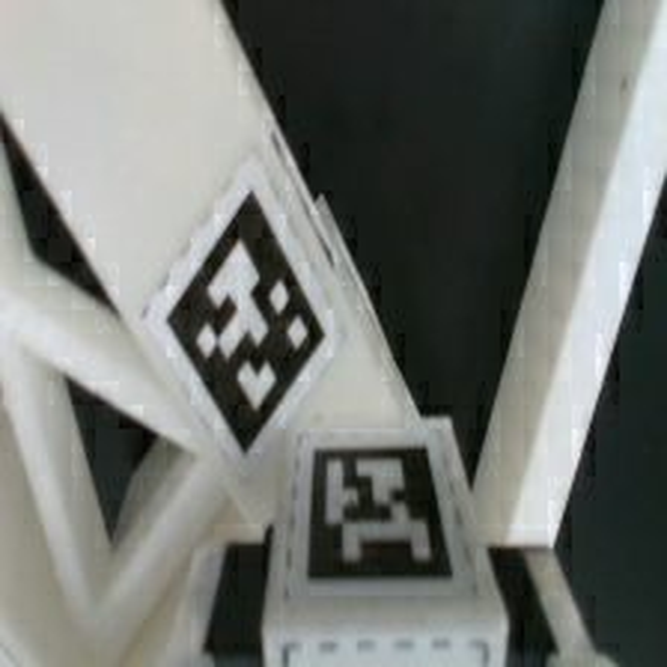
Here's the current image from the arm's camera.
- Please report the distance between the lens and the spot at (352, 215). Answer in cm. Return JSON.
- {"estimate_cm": 18.3}
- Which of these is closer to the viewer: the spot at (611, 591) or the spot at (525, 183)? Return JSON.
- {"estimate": "spot at (525, 183)"}
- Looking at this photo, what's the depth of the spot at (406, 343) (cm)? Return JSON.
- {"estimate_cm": 19.6}
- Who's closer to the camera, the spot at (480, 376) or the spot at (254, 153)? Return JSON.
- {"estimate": "spot at (254, 153)"}
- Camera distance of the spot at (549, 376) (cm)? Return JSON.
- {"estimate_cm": 17.6}
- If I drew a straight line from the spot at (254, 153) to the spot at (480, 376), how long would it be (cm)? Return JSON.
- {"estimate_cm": 14.4}
